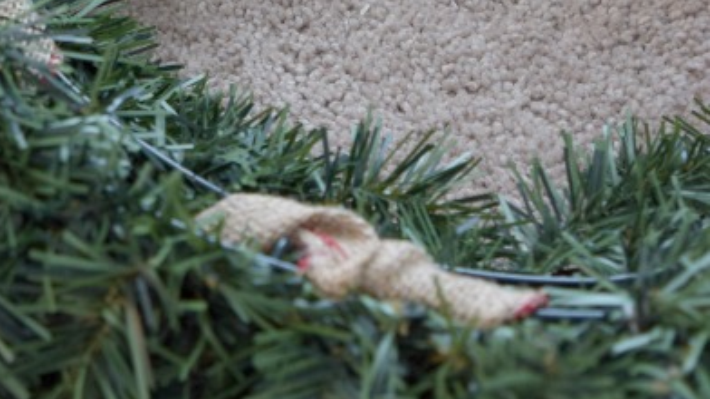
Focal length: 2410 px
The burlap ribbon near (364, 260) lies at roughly 85.0 centimeters from the camera.
